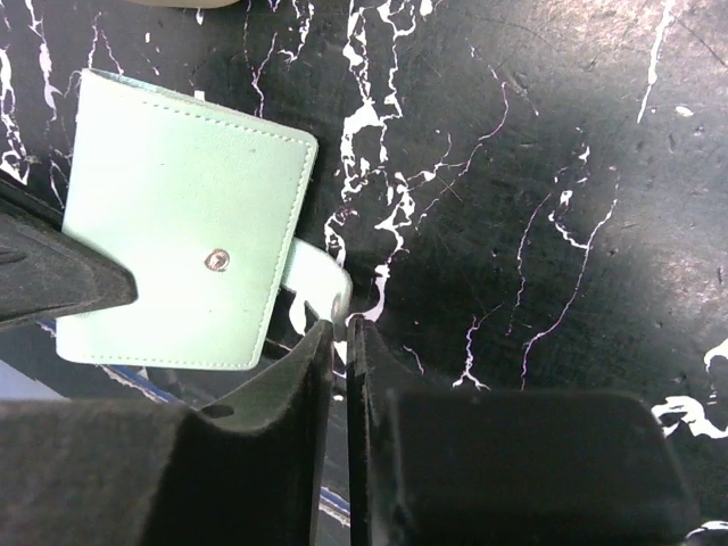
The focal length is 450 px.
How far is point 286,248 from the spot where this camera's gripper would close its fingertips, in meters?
0.045

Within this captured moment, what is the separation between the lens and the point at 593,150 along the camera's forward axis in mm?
131

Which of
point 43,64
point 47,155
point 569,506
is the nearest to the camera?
point 569,506

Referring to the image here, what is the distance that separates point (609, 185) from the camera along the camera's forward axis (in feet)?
0.433

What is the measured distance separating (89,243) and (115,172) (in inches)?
1.12

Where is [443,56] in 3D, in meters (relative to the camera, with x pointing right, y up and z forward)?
(0.025, 0.069, 0.140)

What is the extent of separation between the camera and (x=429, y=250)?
0.163 meters

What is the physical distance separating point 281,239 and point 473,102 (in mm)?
85

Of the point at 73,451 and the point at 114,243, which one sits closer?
the point at 73,451

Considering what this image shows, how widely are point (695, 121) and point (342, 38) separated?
0.109 m

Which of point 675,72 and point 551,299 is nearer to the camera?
point 675,72

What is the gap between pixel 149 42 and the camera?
0.607 ft

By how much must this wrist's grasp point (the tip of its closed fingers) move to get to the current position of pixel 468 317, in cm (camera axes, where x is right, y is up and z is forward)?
(4.6, 0.2, 1.5)

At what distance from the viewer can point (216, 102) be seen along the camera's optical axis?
181mm

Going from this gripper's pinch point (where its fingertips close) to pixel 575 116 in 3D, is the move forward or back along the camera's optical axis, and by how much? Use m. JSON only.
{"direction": "back", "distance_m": 0.019}

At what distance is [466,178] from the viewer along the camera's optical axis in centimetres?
14.9

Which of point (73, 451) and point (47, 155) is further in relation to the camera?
point (47, 155)

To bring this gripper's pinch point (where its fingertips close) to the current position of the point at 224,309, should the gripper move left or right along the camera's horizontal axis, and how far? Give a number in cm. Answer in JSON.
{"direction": "left", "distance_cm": 4.9}

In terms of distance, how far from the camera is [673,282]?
0.133 metres

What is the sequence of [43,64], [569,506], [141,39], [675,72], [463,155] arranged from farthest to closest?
[43,64] > [141,39] > [463,155] > [675,72] > [569,506]

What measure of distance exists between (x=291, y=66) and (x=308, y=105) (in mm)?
15

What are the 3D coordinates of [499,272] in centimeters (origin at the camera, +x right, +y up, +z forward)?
(4.7, 0.2, 15.4)

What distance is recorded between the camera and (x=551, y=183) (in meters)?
0.138

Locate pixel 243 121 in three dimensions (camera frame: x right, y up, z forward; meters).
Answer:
(-0.041, 0.053, 0.150)

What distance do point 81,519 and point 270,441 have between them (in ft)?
0.119

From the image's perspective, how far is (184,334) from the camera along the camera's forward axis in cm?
18.0

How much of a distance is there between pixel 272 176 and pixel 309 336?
65 mm
